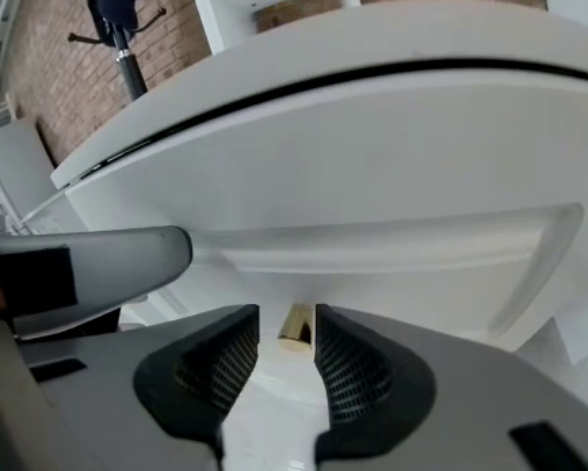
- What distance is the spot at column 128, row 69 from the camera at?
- 311 mm.
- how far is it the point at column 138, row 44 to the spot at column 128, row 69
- 478 mm.
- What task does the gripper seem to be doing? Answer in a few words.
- Grasping a knob on white furniture
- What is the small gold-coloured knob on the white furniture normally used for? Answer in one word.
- Pulling
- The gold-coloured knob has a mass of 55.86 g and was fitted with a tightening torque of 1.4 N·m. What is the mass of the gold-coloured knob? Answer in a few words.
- 55.86 g
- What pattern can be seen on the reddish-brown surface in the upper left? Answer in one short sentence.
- It has a brick pattern with lighter lines between the bricks.
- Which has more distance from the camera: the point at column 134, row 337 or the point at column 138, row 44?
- The point at column 138, row 44.
